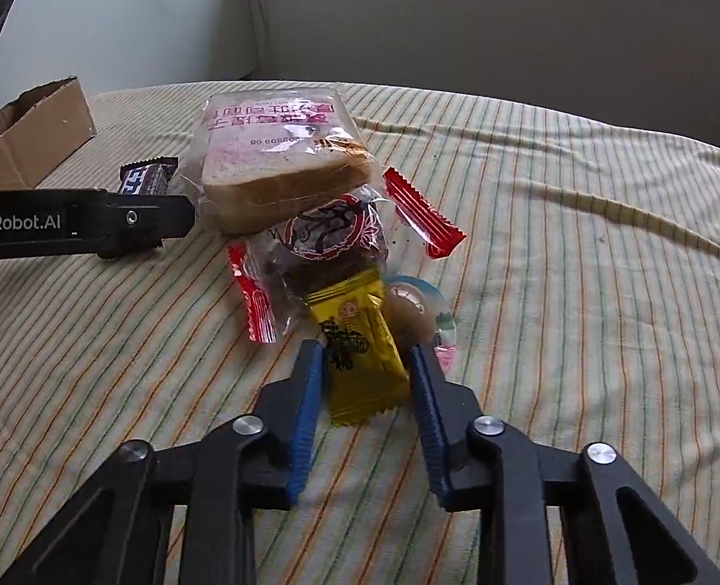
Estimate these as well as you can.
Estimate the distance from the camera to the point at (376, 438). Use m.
0.113 meters.
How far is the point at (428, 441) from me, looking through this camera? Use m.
0.084 meters.
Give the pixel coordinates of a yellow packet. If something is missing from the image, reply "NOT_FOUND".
(360, 353)
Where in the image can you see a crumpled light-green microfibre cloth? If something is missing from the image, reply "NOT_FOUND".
NOT_FOUND
